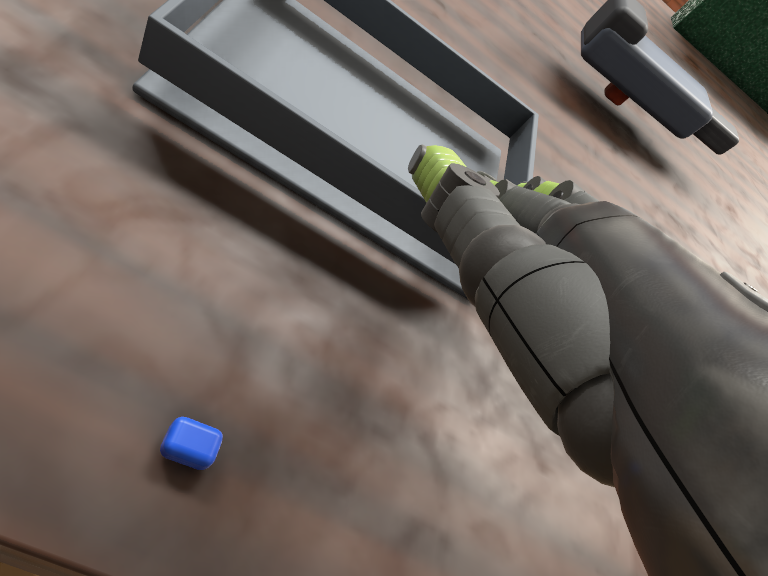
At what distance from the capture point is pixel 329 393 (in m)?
0.204

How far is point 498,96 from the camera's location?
0.320 meters

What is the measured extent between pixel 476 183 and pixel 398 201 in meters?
0.085

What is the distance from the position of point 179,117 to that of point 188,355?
0.346 feet

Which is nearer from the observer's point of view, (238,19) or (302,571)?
(302,571)

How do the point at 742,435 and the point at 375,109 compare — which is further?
the point at 375,109

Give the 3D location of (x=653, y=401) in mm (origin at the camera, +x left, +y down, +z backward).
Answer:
(-39, 17, -79)

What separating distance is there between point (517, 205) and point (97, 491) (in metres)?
0.145

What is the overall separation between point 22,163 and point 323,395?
0.132 metres

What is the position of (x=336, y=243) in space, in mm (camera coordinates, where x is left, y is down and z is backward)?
(21, -20, -243)

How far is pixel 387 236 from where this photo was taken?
0.255m

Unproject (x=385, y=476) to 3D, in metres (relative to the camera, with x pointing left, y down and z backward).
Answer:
(-0.001, 0.070, -0.200)

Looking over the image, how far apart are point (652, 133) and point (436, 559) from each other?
48.2cm

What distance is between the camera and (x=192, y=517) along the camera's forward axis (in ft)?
0.526

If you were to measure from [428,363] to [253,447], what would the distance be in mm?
87

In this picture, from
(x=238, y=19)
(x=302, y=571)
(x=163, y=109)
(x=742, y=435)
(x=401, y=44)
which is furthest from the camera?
(x=401, y=44)

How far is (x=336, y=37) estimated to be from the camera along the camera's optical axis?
1.024 feet

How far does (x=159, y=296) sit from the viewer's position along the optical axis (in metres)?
0.188

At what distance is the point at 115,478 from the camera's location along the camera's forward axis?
0.508ft

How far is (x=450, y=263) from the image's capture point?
26.9cm

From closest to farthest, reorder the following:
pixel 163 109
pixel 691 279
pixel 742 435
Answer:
pixel 742 435
pixel 691 279
pixel 163 109

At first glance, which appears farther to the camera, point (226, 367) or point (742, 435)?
point (226, 367)

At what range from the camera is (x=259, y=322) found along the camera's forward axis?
20.3 cm
